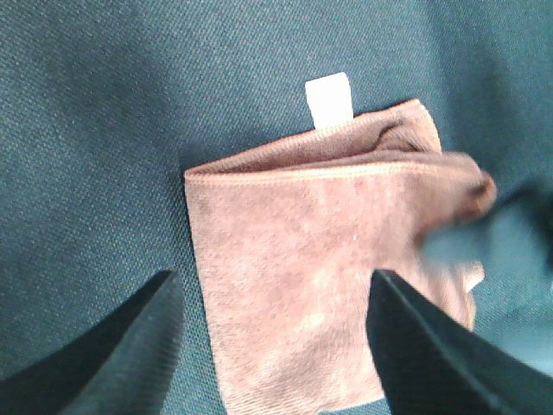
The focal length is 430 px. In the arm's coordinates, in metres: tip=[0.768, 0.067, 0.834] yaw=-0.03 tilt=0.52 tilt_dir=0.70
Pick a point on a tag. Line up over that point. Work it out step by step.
Tag: pixel (329, 92)
Going straight down, the gripper lands at: (191, 247)
Offset right in the picture ≈ 0.078 m
Offset up in the picture ≈ 0.084 m
Picture right, in the arm's axes = (cos(yaw), sin(yaw)) = (cos(-0.03), sin(-0.03)) = (1.000, -0.030)
Picture up, in the arm's axes = (-sin(yaw), cos(yaw)) = (0.030, 1.000)
Move = offset right × picture right + offset up × picture up = 0.078 × (1.000, -0.030) + 0.084 × (0.030, 1.000) = (0.081, 0.082) m
Target = tip + move = (0.768, 0.067) + (0.081, 0.082) = (0.849, 0.149) m
Length of the move = √(0.081² + 0.082²) = 0.115 m
Lined up before the move (within 0.02 m)? 0.115 ≥ 0.02, so no
